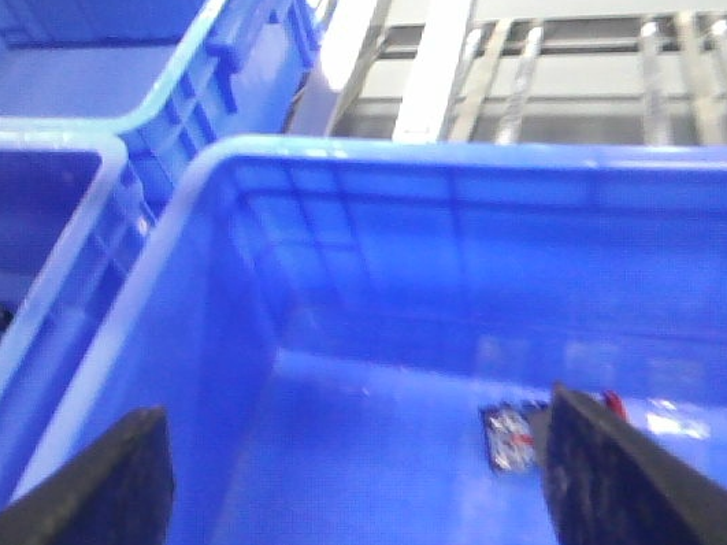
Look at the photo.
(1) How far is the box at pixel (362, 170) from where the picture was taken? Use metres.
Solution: 0.360
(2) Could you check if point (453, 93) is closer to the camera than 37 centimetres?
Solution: no
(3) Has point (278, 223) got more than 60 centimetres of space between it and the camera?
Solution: no
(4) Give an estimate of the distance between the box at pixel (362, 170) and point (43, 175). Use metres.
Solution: 0.219
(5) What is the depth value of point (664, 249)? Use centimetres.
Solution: 36.0
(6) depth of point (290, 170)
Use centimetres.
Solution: 37.5
